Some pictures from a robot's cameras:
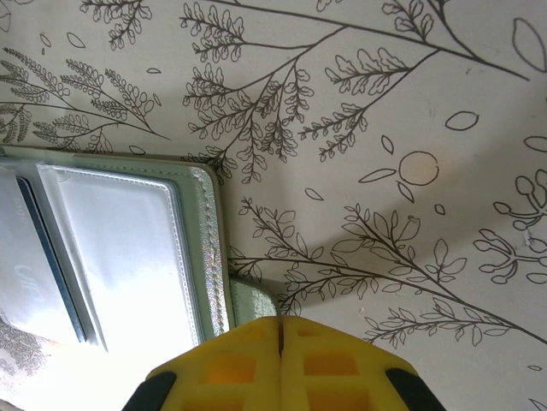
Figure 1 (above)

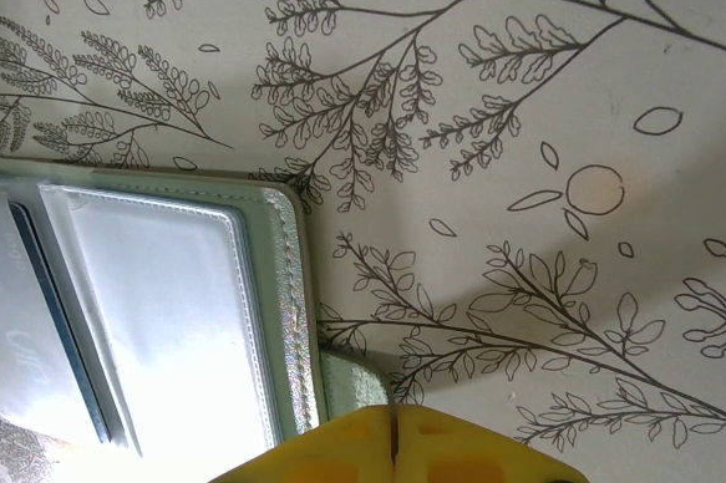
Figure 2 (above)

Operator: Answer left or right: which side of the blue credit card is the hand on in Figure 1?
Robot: Right.
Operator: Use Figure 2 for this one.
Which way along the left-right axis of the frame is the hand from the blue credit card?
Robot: Right.
